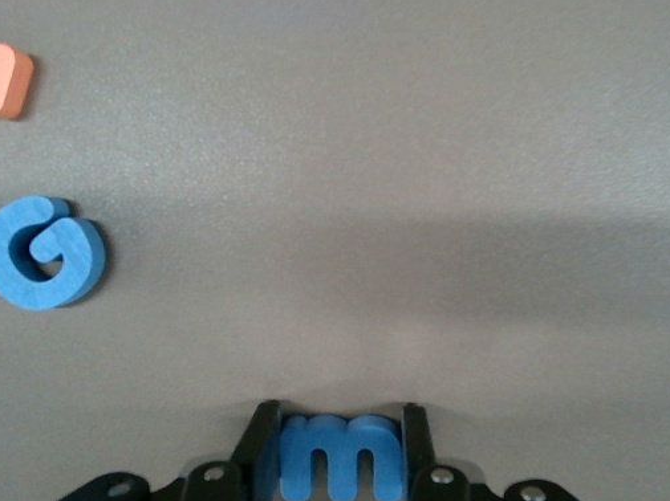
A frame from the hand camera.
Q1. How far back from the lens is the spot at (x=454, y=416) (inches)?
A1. 6.1 inches

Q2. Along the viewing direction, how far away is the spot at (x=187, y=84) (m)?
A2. 0.152 metres

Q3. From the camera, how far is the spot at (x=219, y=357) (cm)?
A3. 15.9 centimetres

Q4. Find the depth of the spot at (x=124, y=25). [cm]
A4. 15.2 centimetres

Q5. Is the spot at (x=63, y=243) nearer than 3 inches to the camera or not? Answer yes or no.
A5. No

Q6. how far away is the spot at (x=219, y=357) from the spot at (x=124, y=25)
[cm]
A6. 10.1 centimetres

